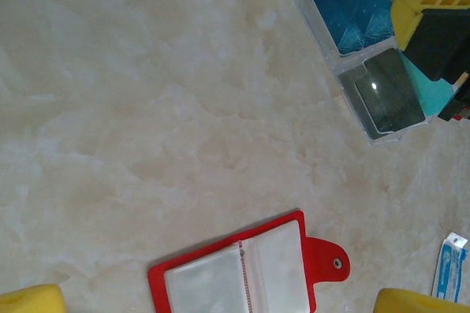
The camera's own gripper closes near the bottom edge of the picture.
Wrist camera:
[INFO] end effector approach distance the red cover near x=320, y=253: 0.169 meters.
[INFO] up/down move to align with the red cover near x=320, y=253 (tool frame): 0.112 meters down.
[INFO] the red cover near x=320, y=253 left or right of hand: Right.
